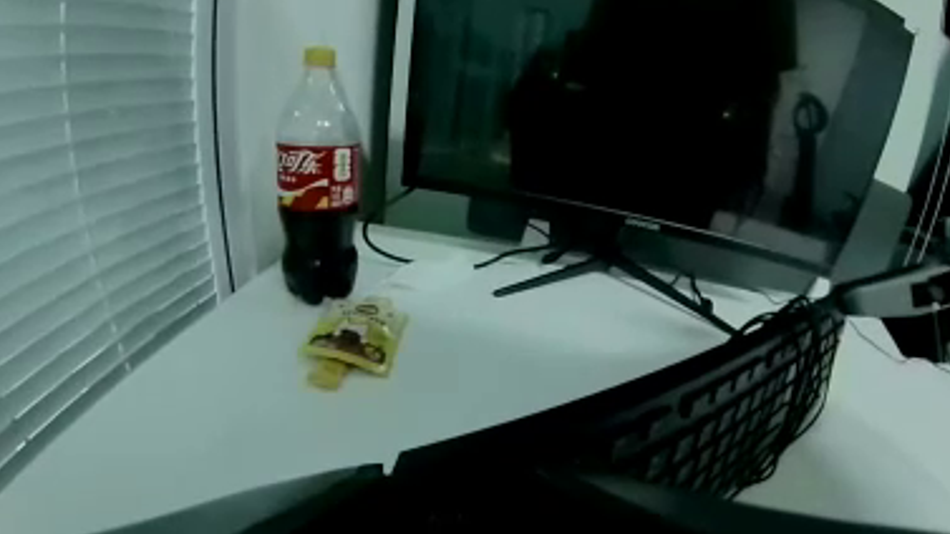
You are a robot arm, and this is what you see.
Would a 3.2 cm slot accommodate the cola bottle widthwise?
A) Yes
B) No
B)
